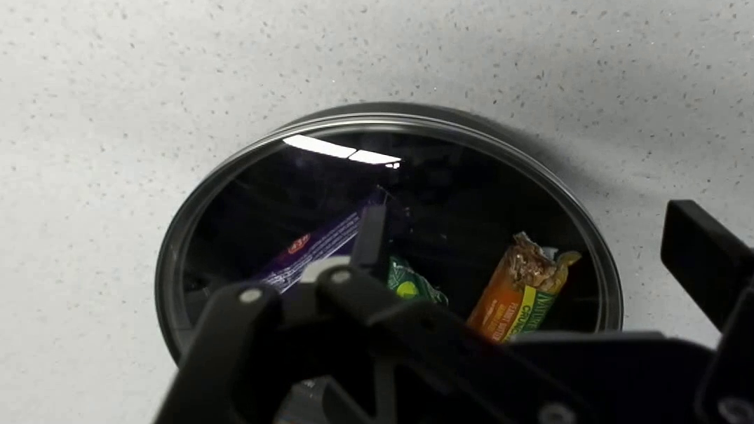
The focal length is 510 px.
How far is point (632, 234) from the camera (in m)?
0.351
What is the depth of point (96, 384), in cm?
43.2
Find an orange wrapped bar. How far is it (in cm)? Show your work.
Location: (514, 298)
Opposite edges: (494, 273), (551, 305)
Apparent span = √((551 - 494)² + (305 - 273)²) = 65 px
Real span ≈ 4.1 cm
Depth = focal length × real span / apparent span = 510 × 4.1 / 65 = 32.2 cm
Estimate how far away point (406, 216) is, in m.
0.332
